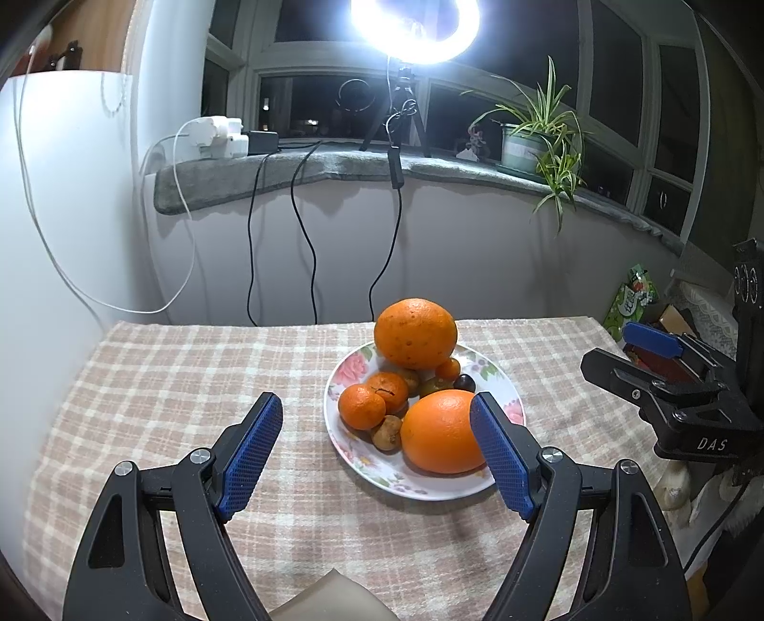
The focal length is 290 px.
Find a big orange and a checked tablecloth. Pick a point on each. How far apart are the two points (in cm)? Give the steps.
Big orange: at (414, 333), depth ≈ 23.5 cm
Checked tablecloth: at (167, 382), depth ≈ 25.1 cm
Offset across the image ≈ 26.1 cm
Depth offset = 25.1 - 23.5 = 1.6 cm
Distance = sqrt(offset across the image^2 + depth offset^2) = sqrt(26.1^2 + 1.6^2) = 26.1 cm
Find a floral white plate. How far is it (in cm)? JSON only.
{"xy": [472, 482], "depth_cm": 17.8}
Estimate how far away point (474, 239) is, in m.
0.515
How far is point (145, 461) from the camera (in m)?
0.174
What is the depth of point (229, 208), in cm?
41.4
